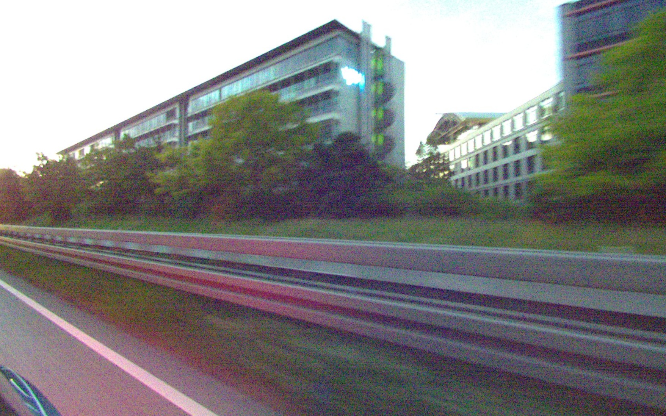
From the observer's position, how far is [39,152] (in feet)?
200

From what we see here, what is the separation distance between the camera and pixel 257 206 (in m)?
36.7

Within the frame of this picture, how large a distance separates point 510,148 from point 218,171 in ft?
146

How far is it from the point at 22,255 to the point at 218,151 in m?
22.1

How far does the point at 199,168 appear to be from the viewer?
35.8 metres

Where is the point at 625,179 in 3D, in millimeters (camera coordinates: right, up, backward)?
(11373, 1075, -14658)

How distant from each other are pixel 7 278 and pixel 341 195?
2288 centimetres

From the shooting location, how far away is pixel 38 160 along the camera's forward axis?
59.6 meters

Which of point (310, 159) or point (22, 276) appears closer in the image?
point (22, 276)

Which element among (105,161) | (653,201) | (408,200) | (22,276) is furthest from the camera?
(105,161)

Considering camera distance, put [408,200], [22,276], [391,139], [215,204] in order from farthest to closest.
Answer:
[391,139]
[215,204]
[408,200]
[22,276]

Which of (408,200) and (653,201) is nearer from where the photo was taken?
(653,201)

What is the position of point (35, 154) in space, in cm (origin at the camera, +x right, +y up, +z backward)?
(-4776, 842, -6104)

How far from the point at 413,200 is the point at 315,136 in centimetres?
1111

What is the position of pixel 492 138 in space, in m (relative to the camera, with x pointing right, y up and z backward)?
(27.47, 11.69, -65.11)

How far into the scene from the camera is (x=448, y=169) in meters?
72.8

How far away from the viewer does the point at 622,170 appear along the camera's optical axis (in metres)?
18.4

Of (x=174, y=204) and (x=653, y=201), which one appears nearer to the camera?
(x=653, y=201)

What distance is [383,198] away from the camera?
97.1ft

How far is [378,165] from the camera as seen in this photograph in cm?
3039

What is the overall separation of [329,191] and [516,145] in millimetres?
41647

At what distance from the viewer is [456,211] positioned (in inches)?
1104

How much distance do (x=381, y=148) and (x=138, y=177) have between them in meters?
32.0
